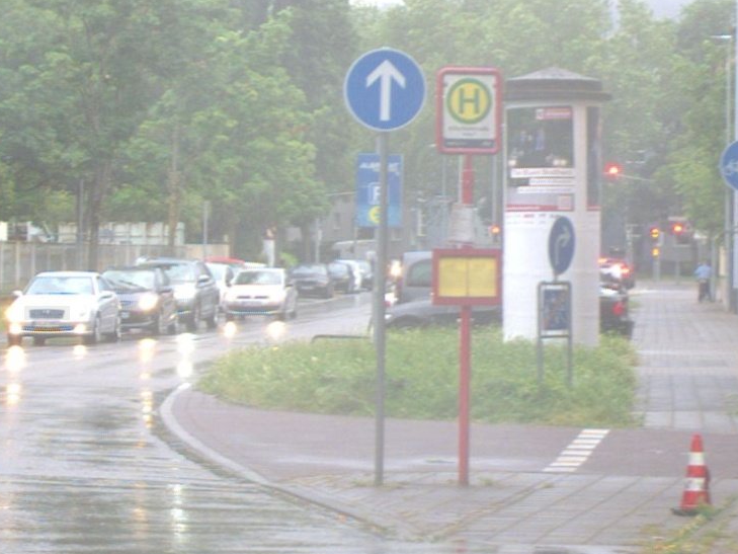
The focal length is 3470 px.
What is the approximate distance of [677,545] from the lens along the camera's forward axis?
66.2 ft

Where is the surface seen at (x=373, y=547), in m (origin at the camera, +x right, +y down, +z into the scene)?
(0.03, 1.93, 24.92)

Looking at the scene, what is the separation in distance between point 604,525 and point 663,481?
450cm

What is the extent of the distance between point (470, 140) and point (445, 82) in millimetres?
641

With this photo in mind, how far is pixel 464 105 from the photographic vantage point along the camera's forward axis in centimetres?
2509

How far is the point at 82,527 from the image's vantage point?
81.5 ft

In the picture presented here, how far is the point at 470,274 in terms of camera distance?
84.1ft

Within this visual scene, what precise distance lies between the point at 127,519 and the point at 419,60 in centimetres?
390

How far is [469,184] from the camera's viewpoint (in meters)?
25.0

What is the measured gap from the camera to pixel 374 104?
24784 millimetres

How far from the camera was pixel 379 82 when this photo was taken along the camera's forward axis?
25.0m

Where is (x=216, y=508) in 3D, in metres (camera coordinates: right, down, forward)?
(-1.10, 1.66, 25.02)

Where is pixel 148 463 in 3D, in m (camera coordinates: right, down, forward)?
(-1.59, 1.34, 25.03)

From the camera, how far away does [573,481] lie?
2647cm

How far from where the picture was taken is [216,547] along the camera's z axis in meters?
24.9
